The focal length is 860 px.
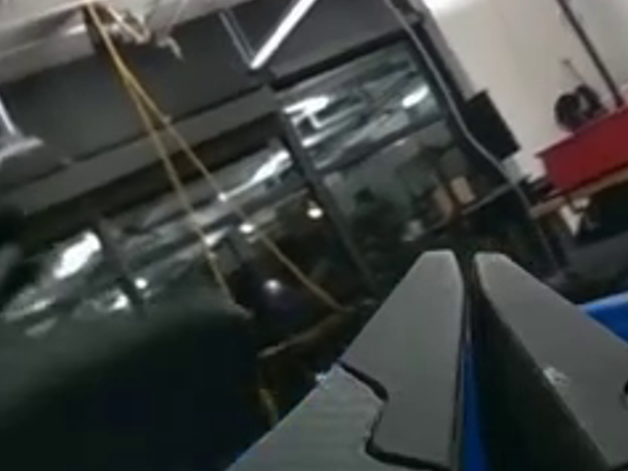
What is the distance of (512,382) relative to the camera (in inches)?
3.32

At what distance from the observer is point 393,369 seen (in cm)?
7.4

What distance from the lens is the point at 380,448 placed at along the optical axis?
0.062 m

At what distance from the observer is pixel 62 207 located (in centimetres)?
469.5

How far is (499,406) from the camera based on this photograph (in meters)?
0.090

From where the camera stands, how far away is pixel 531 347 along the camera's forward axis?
7.9 cm

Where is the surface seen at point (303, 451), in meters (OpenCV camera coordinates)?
(-0.001, 0.015, 0.062)

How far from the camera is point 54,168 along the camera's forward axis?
15.494ft

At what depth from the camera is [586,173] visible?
136.43 inches

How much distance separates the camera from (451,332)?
0.082 m
